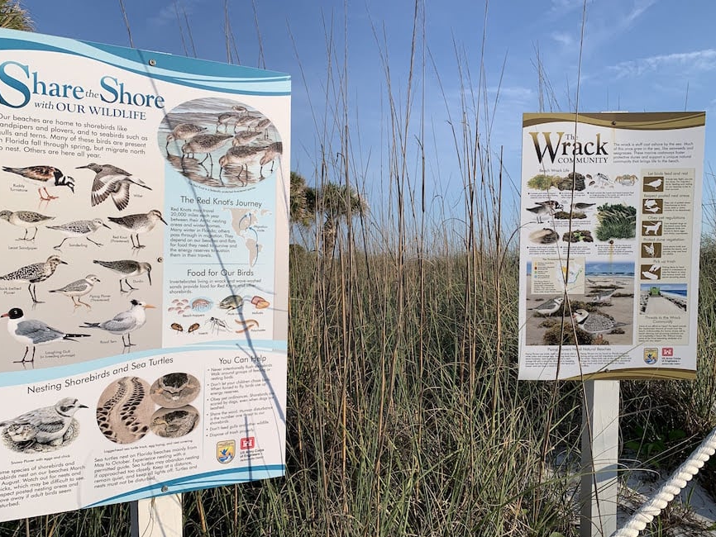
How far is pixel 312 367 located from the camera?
2.01 meters

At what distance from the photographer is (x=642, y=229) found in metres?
2.11

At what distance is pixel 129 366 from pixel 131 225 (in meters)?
0.32

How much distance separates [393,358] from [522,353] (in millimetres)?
735

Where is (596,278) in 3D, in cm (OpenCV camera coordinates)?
(91, 4, 209)

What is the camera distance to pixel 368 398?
1.85 metres

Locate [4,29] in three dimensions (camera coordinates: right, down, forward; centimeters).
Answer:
(-76, -52, 114)

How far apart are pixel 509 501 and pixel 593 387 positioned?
2.50 feet

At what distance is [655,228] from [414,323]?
104 cm

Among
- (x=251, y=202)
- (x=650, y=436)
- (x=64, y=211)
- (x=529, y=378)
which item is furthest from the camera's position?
(x=650, y=436)

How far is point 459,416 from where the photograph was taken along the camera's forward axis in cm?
197

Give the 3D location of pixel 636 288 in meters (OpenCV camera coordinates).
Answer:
(1.07, 0.08, 2.12)

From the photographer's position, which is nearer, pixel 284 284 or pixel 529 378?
pixel 284 284

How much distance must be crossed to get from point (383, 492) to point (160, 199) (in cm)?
101

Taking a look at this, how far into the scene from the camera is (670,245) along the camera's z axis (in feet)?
6.98

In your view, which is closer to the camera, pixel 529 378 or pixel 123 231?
pixel 123 231

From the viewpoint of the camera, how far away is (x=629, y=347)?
6.92 ft

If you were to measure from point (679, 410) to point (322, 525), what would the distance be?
2.37 meters

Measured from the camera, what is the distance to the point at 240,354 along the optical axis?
1.35 meters

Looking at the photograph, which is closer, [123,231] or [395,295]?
[123,231]

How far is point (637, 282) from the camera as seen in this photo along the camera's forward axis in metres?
2.12

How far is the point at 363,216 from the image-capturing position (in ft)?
6.04

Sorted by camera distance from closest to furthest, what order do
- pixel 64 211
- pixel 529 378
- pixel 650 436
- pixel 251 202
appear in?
pixel 64 211 < pixel 251 202 < pixel 529 378 < pixel 650 436
